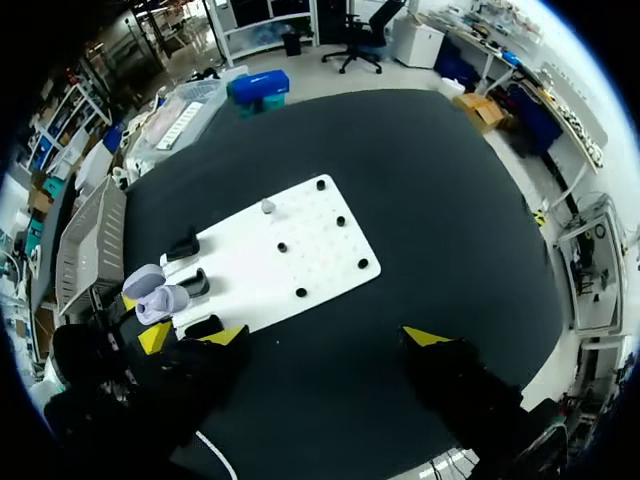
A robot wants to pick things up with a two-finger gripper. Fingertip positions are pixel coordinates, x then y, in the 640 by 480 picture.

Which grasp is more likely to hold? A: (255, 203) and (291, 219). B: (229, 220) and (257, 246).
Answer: A

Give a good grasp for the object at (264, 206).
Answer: [[271, 224], [274, 200]]

